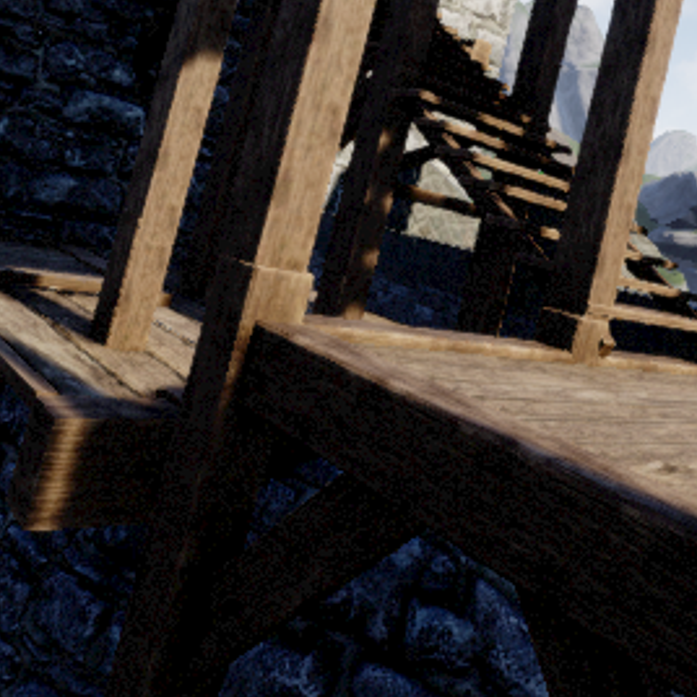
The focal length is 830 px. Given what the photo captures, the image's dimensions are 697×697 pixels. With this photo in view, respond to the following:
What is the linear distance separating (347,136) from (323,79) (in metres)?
8.33

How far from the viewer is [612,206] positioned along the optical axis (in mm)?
4467

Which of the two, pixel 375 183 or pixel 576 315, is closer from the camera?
pixel 576 315

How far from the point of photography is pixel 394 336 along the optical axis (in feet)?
12.5

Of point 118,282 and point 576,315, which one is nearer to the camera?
point 576,315

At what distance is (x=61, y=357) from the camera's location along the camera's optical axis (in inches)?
205

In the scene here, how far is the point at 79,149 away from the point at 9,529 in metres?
5.21

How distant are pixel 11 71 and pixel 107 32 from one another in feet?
3.49

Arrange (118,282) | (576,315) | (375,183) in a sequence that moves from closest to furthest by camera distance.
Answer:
1. (576,315)
2. (118,282)
3. (375,183)

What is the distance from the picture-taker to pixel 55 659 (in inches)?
196

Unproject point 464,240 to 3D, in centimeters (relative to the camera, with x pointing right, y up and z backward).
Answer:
(160, 148, -1112)

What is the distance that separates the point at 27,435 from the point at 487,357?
211 centimetres

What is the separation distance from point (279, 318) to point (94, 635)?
2.26 metres

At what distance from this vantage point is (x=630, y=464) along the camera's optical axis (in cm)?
252

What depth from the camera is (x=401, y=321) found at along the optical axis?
10065 millimetres

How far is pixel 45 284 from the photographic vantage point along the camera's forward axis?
7072 millimetres

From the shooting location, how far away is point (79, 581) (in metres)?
5.02

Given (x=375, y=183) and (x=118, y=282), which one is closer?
(x=118, y=282)

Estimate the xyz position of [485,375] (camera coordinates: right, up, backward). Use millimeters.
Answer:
(595, -100, -3546)

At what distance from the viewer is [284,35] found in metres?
3.39

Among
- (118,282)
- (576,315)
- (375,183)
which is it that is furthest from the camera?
(375,183)

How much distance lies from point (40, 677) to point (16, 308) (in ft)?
7.90

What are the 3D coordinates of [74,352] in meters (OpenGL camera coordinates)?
(-1.53, 0.04, -5.39)
